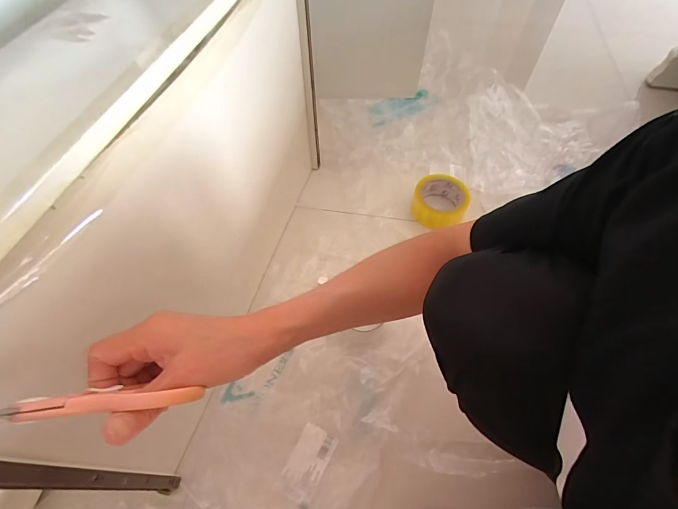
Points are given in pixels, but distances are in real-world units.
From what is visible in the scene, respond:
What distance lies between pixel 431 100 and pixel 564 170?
32.3 cm

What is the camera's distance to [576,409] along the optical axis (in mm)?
212

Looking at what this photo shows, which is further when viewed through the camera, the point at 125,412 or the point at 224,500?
the point at 224,500

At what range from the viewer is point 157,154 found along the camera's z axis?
0.999 ft

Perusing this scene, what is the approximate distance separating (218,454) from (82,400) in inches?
13.23

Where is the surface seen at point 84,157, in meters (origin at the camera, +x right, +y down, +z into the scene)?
(-0.159, -0.060, 0.231)

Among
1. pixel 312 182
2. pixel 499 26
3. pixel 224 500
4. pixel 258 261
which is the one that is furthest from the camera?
pixel 499 26

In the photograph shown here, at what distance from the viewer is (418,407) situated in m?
0.521

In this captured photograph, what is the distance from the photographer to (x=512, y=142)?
79.0 centimetres

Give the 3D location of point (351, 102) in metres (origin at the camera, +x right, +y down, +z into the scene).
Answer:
(0.025, -0.310, 0.753)

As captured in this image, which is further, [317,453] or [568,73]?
[568,73]

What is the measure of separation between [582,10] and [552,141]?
0.713 metres

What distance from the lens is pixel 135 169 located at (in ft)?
0.941

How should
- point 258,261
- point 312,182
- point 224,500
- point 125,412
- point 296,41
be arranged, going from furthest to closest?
point 312,182, point 258,261, point 296,41, point 224,500, point 125,412

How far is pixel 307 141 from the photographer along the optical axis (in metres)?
0.670

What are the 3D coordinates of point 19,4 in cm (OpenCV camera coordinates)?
(-38.9, -30.5, 45.0)

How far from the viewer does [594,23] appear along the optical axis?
44.27 inches

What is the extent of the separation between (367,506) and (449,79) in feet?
2.888

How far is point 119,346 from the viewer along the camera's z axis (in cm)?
24.6

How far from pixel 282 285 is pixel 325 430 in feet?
0.760

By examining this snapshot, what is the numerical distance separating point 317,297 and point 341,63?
0.788m

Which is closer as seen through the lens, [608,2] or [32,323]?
[32,323]

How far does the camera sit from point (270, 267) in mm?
639
